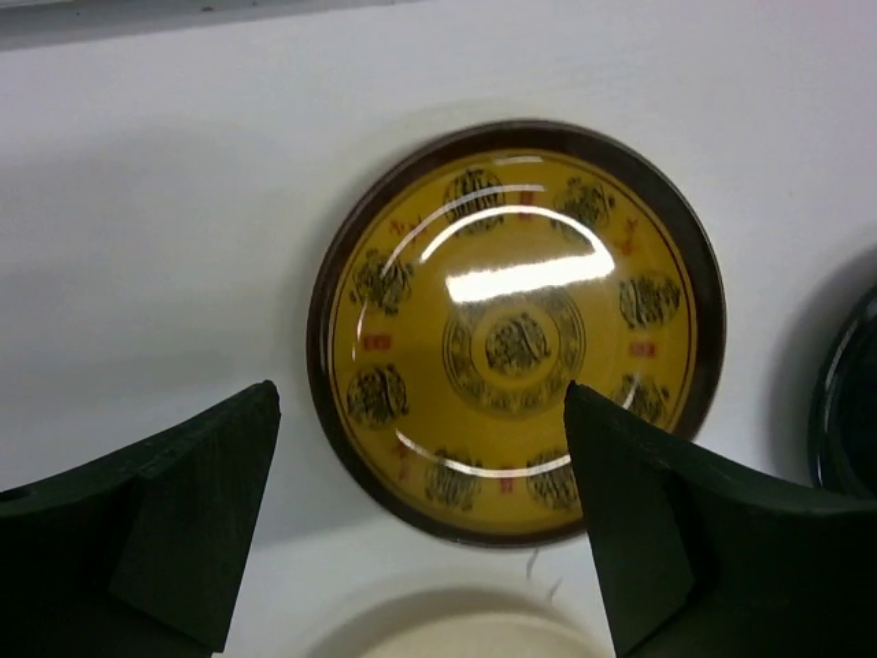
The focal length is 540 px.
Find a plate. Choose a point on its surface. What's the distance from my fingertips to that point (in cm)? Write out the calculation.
Where the fingertips would meet: pixel (419, 396), depth ~ 14.9 cm
Plate: pixel (525, 259), depth ~ 19.4 cm
Ahead = object depth - fingertip depth = 19.4 - 14.9 = 4.5 cm
Right of the fingertips ~ 3.6 cm
Down from the fingertips ~ -4.4 cm
Total distance = sqrt(ahead**2 + right**2 + down**2) = sqrt(4.5**2 + 3.6**2 + (-4.4)**2) = 7.3 cm
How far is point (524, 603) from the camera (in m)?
0.21
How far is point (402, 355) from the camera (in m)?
0.19
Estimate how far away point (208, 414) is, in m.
0.12
